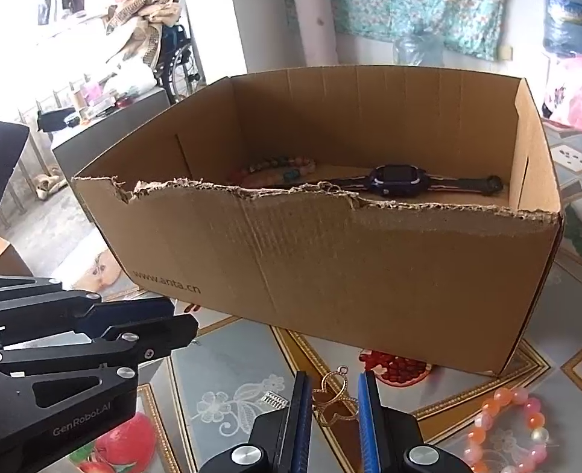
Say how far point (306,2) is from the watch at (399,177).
About 189.9cm.
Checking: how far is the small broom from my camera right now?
Small broom not visible.
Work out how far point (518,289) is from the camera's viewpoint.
About 13.2cm.
